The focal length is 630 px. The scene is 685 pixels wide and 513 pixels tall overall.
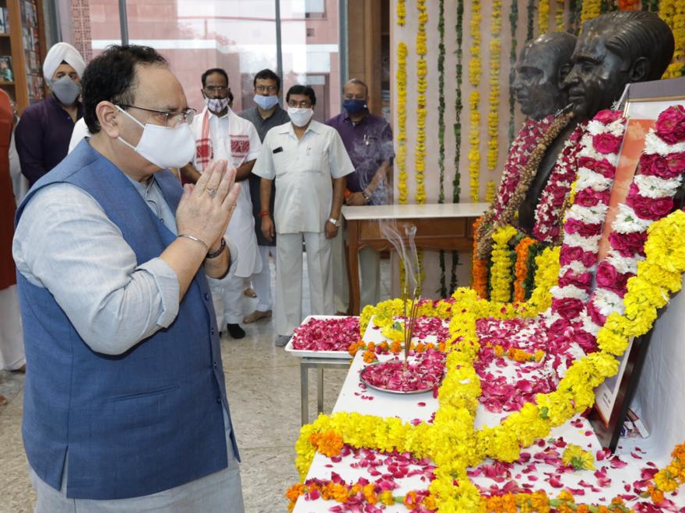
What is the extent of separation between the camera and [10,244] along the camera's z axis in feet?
12.5

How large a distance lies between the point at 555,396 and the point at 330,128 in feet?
11.5

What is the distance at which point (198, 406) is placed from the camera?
147 cm

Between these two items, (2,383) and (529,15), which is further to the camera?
(529,15)

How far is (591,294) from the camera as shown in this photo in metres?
1.71

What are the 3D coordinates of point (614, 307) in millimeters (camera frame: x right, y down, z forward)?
(630, 118, 1476)

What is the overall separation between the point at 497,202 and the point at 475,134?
192cm

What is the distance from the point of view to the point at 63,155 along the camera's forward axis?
158 inches

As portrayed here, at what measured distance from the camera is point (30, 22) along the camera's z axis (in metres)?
6.75

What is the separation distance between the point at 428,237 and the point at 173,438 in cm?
333

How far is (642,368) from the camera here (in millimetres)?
1582

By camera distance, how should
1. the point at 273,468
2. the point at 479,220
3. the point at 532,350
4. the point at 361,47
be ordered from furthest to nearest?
the point at 361,47 → the point at 479,220 → the point at 273,468 → the point at 532,350

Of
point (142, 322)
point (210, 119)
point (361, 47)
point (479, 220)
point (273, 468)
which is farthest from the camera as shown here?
point (361, 47)

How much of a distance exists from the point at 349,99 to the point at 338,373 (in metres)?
2.26

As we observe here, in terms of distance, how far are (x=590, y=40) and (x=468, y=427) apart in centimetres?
157

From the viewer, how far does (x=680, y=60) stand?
332cm

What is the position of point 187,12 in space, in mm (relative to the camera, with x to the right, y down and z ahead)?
(-1957, -3075, 7983)

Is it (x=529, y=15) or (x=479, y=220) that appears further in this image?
(x=529, y=15)

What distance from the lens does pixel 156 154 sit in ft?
4.56

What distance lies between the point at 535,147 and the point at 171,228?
80.4 inches

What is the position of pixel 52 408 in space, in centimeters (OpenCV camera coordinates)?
(-62, 33, 135)

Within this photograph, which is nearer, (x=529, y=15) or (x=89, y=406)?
(x=89, y=406)

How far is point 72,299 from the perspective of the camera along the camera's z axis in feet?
3.93
